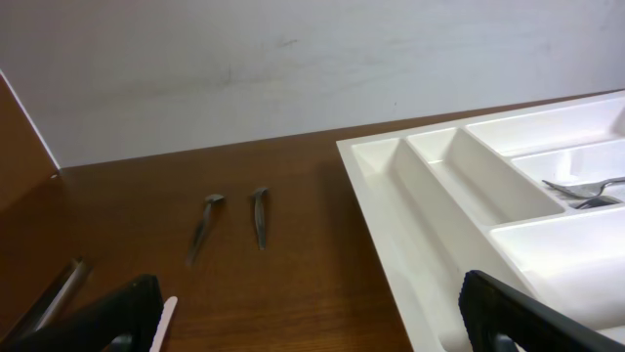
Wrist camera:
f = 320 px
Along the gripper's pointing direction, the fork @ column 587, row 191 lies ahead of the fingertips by 244 mm.
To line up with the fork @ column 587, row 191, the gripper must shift right.
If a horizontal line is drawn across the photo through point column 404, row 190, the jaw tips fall below it.
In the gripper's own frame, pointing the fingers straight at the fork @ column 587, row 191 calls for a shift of 312 mm to the right and 100 mm down.
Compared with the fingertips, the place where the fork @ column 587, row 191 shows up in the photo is higher.
